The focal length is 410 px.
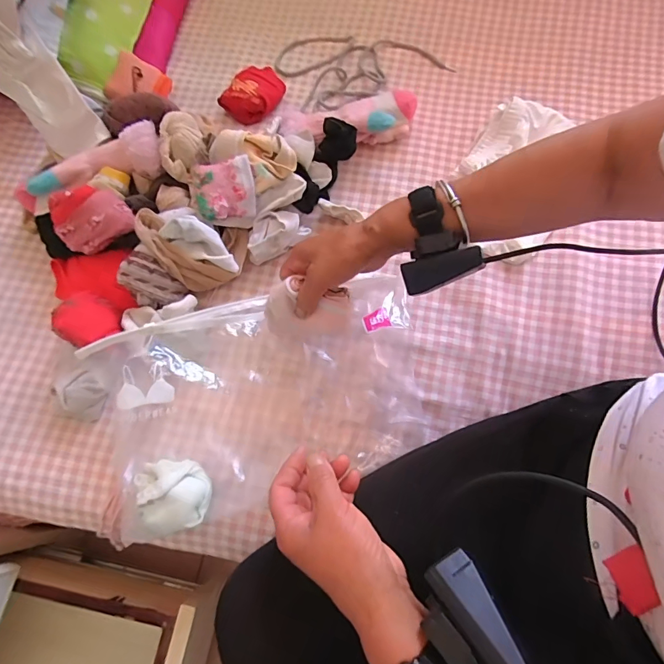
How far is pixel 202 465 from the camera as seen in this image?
0.47 m

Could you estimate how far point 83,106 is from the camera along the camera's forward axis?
1.701ft

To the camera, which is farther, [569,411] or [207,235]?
[207,235]

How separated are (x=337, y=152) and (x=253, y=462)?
408 mm

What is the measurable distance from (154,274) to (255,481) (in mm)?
260

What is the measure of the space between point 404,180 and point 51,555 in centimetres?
74.3

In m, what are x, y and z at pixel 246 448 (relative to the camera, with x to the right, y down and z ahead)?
(-0.097, 0.131, 0.462)

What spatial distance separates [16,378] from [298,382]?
13.43 inches

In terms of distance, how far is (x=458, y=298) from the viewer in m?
0.52

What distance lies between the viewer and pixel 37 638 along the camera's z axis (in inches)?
23.63

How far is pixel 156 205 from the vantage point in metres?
0.51

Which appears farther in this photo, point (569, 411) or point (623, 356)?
point (623, 356)

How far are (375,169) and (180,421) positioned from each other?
42.9 cm

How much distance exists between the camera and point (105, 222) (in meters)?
0.47

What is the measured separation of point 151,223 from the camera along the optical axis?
0.47 meters

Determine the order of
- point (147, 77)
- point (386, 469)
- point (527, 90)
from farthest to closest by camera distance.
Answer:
point (527, 90) → point (147, 77) → point (386, 469)

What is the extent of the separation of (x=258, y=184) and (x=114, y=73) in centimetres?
29.4

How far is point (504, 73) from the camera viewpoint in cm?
92.9

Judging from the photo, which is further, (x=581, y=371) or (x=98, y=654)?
(x=98, y=654)

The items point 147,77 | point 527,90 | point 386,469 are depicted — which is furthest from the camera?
point 527,90

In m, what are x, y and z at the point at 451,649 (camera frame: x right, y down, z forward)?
(0.068, 0.181, 0.234)

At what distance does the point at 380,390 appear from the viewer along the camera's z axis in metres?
0.49

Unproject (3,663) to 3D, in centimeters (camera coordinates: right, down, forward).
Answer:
(-47.1, 47.6, 58.9)
